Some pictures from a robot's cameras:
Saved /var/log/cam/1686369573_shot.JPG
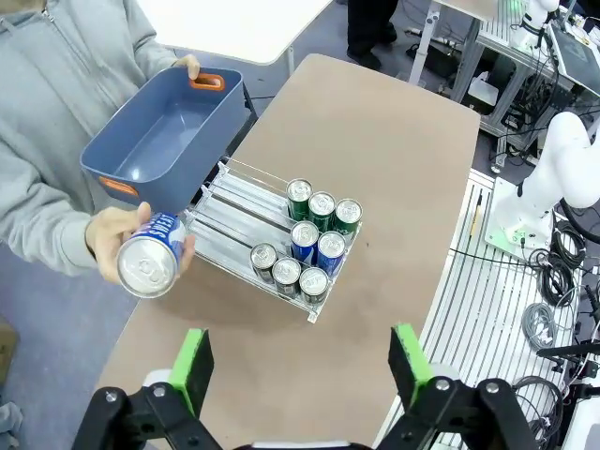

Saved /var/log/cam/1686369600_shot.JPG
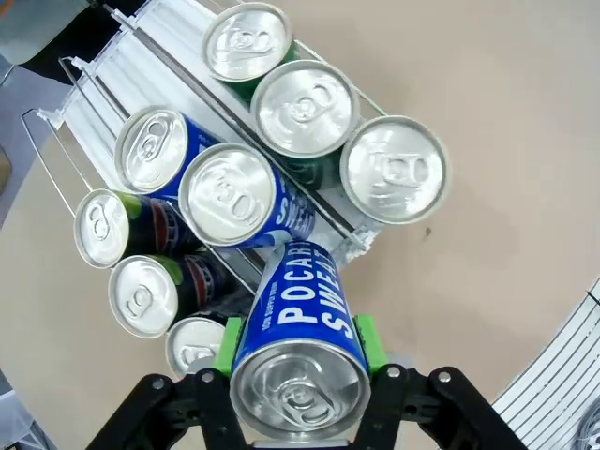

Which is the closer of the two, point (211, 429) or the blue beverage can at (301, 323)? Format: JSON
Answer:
{"value": "point (211, 429)"}
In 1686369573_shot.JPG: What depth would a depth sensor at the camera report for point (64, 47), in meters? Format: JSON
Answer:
{"value_m": 0.433}
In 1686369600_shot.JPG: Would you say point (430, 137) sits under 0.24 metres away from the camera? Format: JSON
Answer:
{"value": true}
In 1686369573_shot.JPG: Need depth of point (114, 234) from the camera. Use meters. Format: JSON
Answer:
{"value_m": 0.397}
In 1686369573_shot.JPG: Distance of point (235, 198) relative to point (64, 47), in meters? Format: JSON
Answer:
{"value_m": 0.517}
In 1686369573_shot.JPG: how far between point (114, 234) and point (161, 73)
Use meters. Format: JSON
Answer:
{"value_m": 0.395}
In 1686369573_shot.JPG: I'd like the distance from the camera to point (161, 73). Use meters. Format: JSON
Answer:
{"value_m": 0.611}
